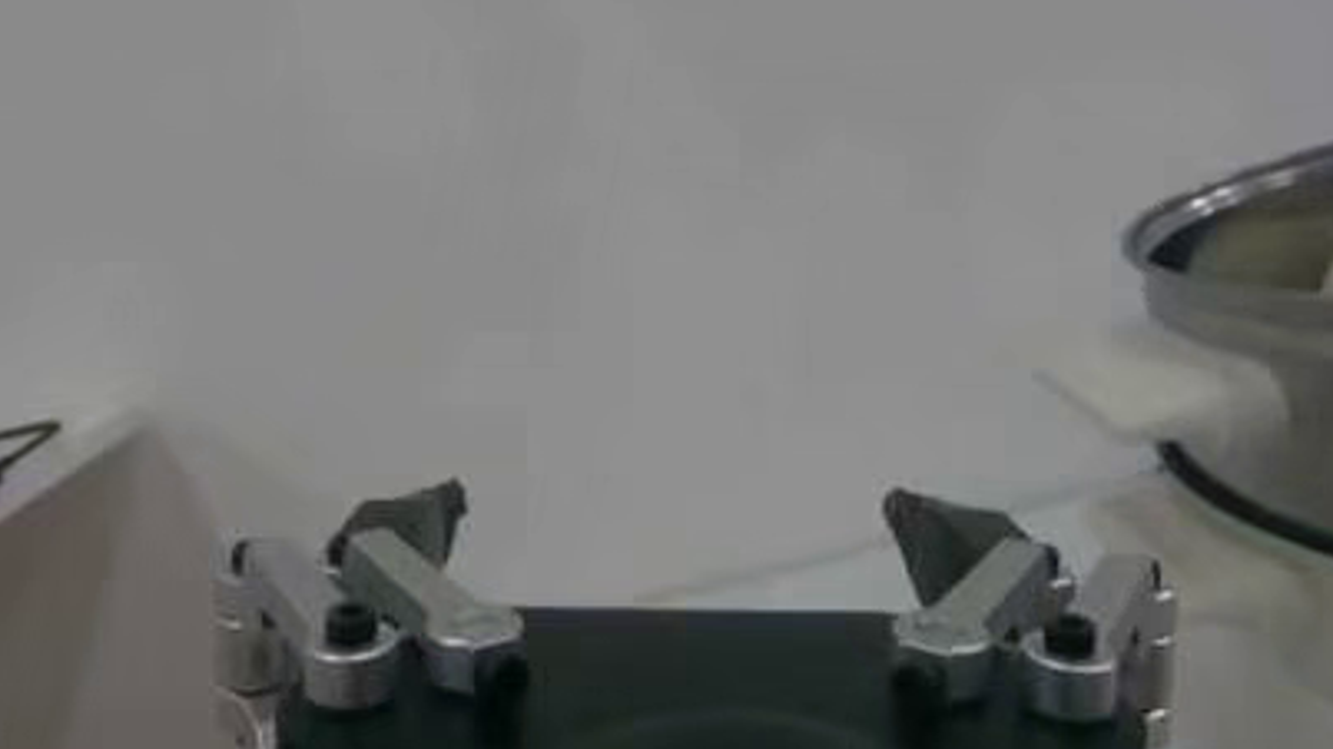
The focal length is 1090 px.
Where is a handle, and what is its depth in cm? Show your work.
Position in the image: (1152, 386)
Endpoints: (1042, 378), (1280, 388)
Span in pixels = √((1280 − 1042)² + (388 − 378)²) = 238 px
Physical span ≈ 7.0 cm
Depth = focal length × physical span / span in pixels = 1090 × 7.0 / 238 = 32.1 cm
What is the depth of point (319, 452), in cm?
69.2
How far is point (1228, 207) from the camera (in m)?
0.44
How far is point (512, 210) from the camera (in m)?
0.67
